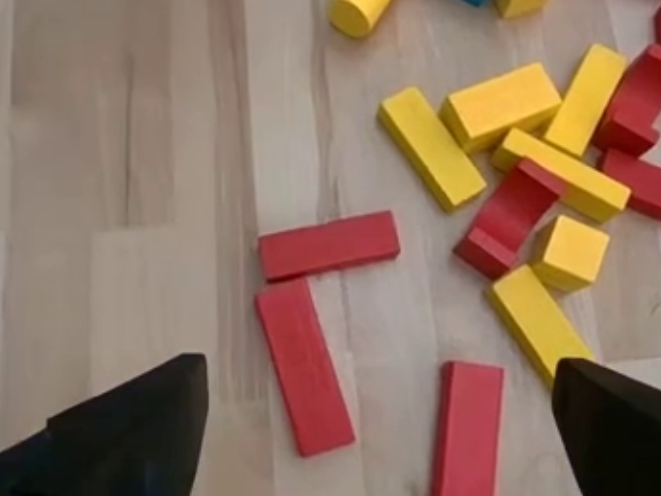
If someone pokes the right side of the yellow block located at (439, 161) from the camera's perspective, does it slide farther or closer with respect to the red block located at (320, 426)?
closer
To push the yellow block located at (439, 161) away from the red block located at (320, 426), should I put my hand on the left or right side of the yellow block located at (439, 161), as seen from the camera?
left
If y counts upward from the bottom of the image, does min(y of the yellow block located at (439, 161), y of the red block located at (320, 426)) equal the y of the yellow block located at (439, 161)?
no
